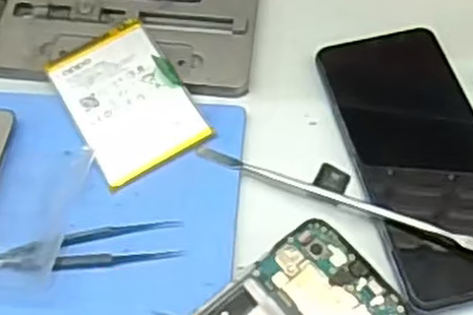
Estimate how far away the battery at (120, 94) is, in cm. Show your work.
Opposite edges: (95, 39), (165, 162)
Physical size ≈ 8.0 cm
Apparent size = sqrt((165 - 95)^2 + (162 - 39)^2) = 142 px
Focal length ≈ 770 px
Depth = focal length * physical size / apparent size = 770 * 8.0 / 142 = 43.4 cm
